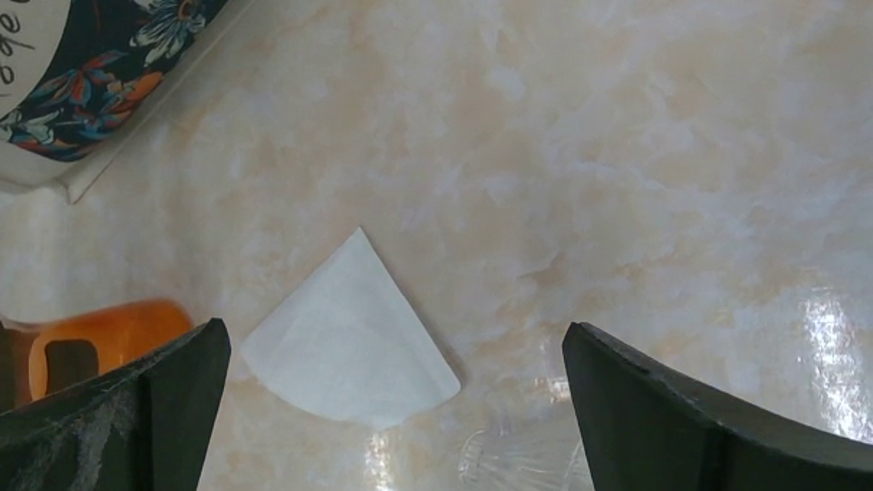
1. Determine whether the thin white paper coffee filter at (344,350) is positioned to the right of the gripper in the frame.
no
2. Suppose you drive the end effector forward by 0.07 m. Would you still come up short of the thin white paper coffee filter at (344,350)?
yes
